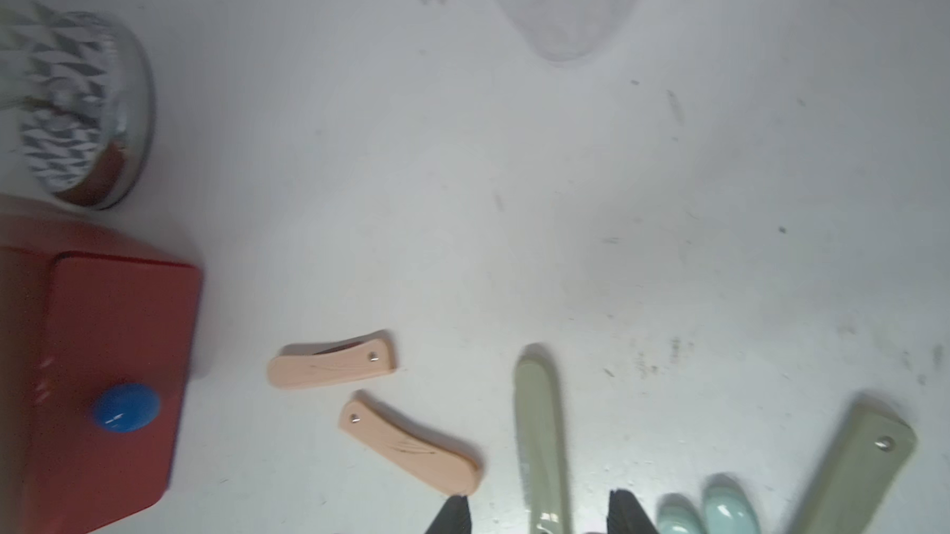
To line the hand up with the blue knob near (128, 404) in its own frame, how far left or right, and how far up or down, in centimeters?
Move 25.1 centimeters to the left and 7.1 centimeters down.
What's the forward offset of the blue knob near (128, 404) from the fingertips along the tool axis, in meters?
0.115 meters more.
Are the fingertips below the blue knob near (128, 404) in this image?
Yes.
